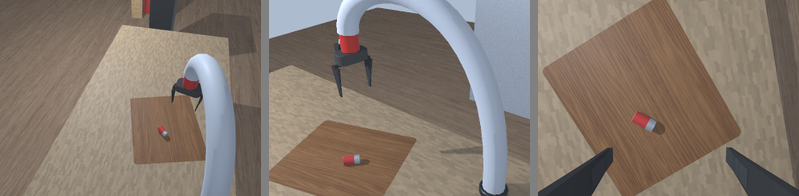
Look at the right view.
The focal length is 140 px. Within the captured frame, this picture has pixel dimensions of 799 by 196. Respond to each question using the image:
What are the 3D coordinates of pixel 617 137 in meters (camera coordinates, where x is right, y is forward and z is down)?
(-0.149, 0.410, 0.114)

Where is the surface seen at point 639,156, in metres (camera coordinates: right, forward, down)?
(-0.084, 0.414, 0.173)

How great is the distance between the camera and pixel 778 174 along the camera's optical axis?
41.7 cm

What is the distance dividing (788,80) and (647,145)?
138.0cm

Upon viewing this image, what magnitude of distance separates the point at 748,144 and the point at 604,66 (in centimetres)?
47.1

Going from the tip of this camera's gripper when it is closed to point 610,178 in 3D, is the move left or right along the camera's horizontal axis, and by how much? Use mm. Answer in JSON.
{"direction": "left", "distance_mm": 174}

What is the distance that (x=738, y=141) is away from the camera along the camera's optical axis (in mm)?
411

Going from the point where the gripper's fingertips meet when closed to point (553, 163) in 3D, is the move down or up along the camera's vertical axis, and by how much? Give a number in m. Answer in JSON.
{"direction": "down", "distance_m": 0.140}

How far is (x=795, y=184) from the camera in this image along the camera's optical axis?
1268 mm

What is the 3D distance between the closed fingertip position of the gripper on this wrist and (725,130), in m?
0.321

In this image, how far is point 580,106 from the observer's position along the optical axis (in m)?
0.405

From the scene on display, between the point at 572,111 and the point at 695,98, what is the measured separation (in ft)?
1.166

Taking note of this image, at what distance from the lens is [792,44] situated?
3.902 ft

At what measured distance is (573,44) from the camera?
0.394 meters

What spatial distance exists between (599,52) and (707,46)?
30.1 centimetres

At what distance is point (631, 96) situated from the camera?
403mm

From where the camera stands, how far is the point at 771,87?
401mm

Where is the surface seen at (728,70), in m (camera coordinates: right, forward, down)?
(0.171, 0.398, -0.076)

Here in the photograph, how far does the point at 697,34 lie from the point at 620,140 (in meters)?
0.370

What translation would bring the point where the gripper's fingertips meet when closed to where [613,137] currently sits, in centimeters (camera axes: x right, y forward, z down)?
(-15.9, 27.5, 5.9)

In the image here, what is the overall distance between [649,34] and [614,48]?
10.4cm

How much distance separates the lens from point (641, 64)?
39.7cm
